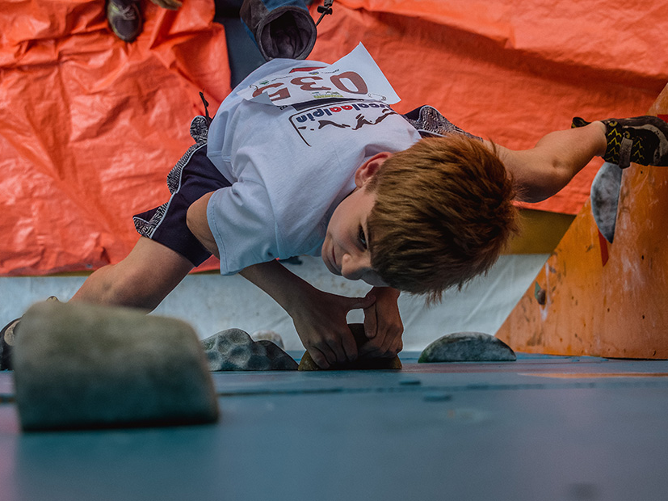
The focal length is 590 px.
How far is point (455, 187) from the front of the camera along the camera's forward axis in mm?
735

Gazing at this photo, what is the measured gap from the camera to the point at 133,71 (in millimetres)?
1878

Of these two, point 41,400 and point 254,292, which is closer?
point 41,400

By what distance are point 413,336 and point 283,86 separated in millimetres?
1242

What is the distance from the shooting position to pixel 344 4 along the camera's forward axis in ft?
6.11

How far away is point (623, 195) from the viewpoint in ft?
4.13

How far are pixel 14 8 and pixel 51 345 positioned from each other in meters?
1.97

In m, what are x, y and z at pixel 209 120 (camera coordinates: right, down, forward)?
(-0.30, -0.31, 1.42)

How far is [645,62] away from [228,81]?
126 centimetres

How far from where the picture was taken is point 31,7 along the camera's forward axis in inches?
73.2

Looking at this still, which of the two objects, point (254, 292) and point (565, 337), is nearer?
point (565, 337)

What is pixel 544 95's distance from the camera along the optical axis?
6.09ft

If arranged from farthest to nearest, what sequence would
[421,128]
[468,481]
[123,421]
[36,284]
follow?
1. [36,284]
2. [421,128]
3. [123,421]
4. [468,481]

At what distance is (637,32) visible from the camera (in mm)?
1717

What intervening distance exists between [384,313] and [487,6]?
4.09 ft

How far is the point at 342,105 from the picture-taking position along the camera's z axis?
1022 millimetres

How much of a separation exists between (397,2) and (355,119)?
1.05 metres

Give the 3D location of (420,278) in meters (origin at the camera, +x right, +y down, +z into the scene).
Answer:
(0.11, 0.04, 0.75)

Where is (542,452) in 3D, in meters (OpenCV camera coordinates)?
(0.09, 0.09, 0.25)

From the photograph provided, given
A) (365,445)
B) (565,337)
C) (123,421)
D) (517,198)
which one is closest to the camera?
(365,445)

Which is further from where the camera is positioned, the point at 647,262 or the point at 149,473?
the point at 647,262

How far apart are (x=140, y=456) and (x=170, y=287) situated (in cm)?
88

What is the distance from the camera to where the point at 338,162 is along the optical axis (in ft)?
2.87
